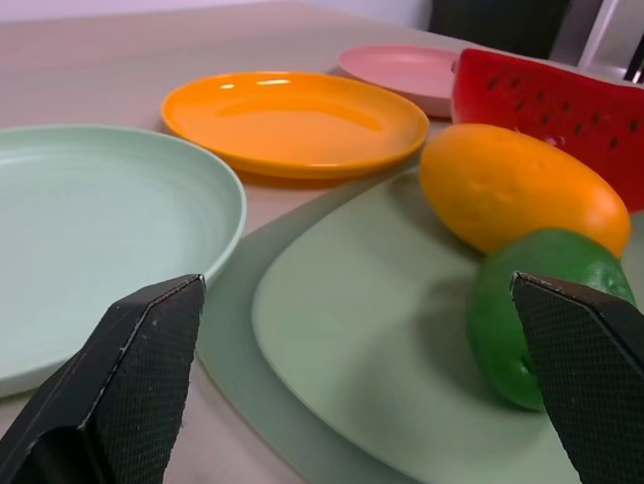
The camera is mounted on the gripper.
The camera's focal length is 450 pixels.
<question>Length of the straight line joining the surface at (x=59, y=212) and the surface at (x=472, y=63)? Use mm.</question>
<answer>256</answer>
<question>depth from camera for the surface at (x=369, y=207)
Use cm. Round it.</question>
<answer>25</answer>
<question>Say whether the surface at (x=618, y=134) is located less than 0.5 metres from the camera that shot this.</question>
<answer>yes</answer>
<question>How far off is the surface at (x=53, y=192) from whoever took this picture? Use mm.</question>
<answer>228</answer>
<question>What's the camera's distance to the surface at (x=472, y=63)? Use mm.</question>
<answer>290</answer>
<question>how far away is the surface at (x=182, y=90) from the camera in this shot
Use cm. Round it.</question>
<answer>34</answer>
